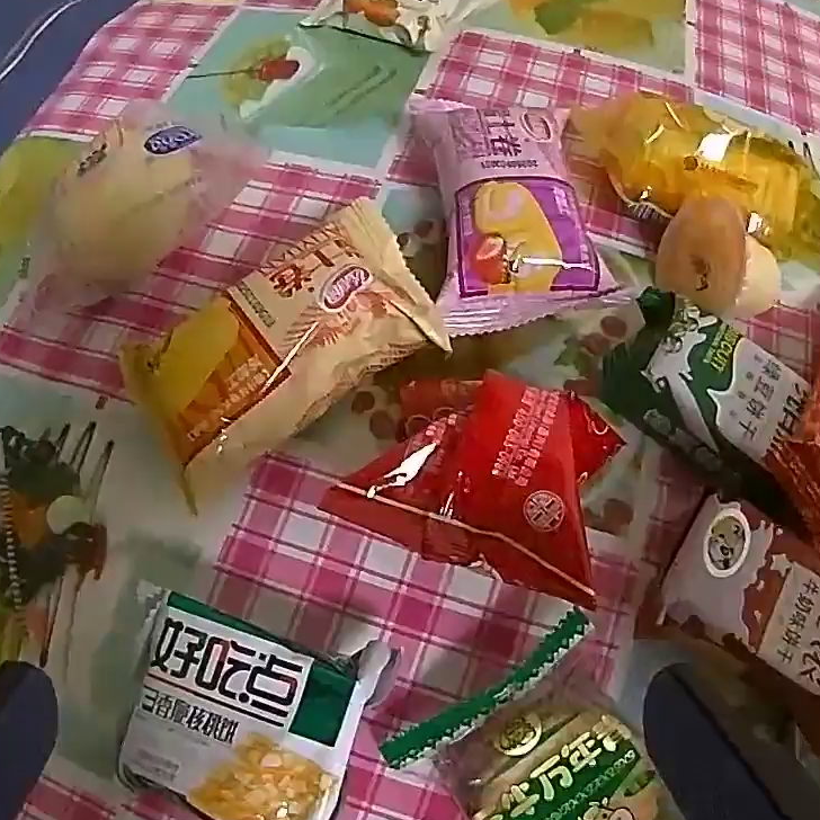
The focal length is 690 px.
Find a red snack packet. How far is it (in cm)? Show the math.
Position in the image: (484, 486)
Endpoints: (455, 563), (512, 378)
Span in the image = √((512 − 455)² + (563 − 378)²) = 194 px
True span ≈ 4.5 cm
Depth = focal length × true span / span in the image = 690 × 4.5 / 194 = 16.0 cm
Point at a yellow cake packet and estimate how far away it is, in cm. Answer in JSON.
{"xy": [335, 308], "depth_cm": 18.4}
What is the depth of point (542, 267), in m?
0.198
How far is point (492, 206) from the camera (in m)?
0.201
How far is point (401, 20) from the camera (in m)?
0.268
